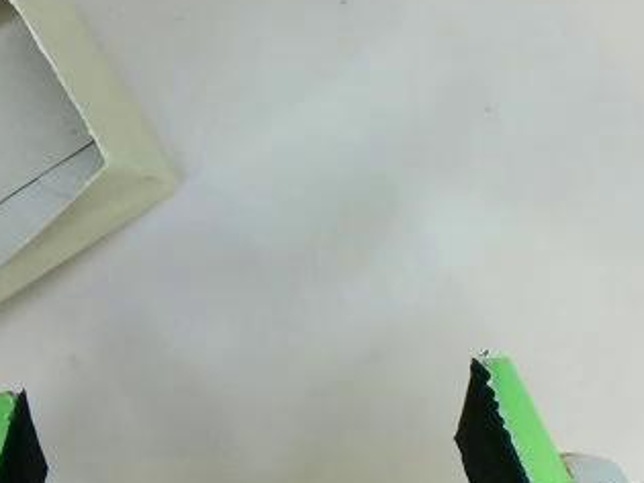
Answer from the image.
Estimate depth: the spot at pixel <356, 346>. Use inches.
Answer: 9.3
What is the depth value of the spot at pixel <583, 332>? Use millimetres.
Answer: 237
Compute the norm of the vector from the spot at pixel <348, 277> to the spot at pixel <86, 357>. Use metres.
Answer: 0.090
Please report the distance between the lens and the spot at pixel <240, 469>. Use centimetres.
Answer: 23.5
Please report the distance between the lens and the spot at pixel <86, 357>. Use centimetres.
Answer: 23.5
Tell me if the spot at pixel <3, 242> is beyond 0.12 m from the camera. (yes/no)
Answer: Yes.
